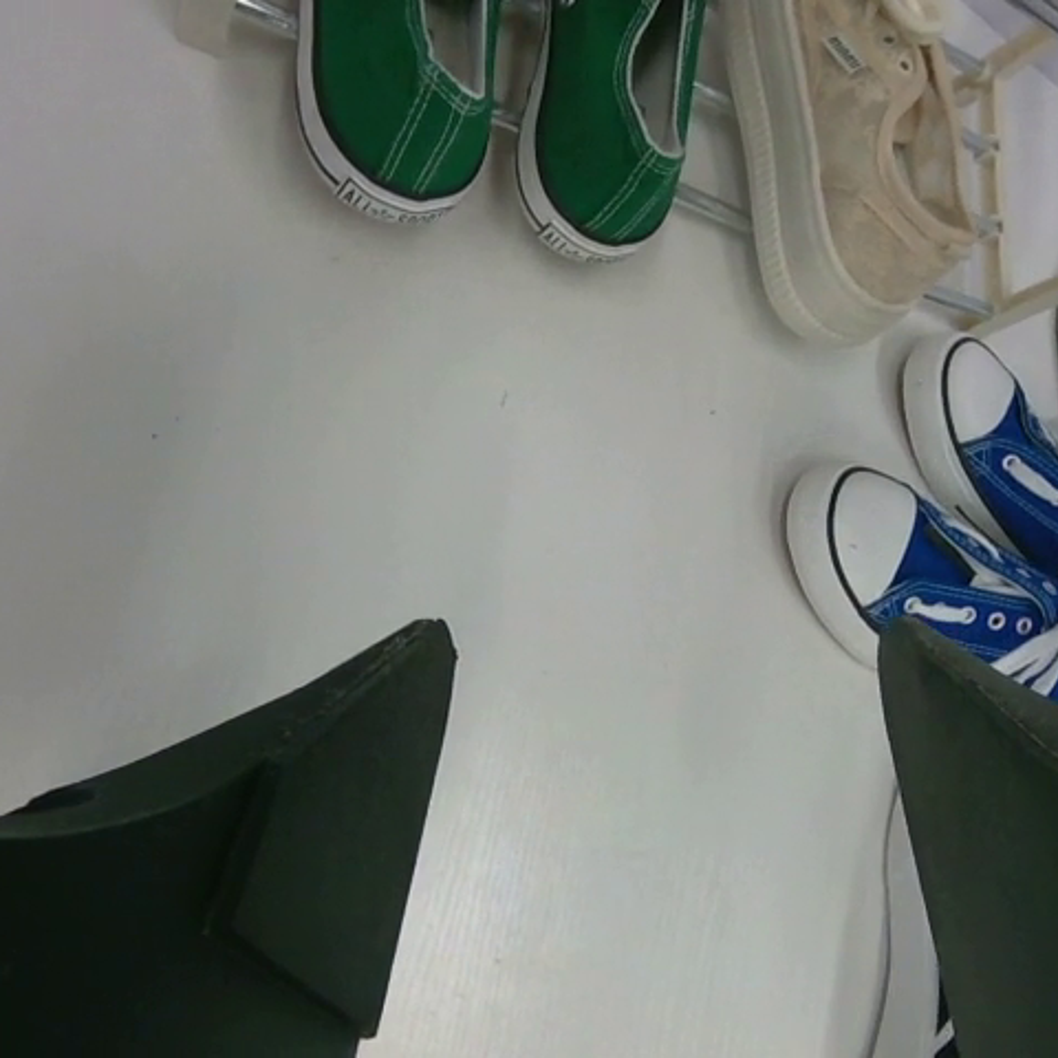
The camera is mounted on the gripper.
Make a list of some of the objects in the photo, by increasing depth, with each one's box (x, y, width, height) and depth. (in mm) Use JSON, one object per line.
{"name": "green canvas shoe", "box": [298, 0, 202, 223], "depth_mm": 276}
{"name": "green canvas shoe", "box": [518, 0, 187, 262], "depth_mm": 319}
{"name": "beige canvas shoe", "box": [723, 0, 253, 346], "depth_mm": 384}

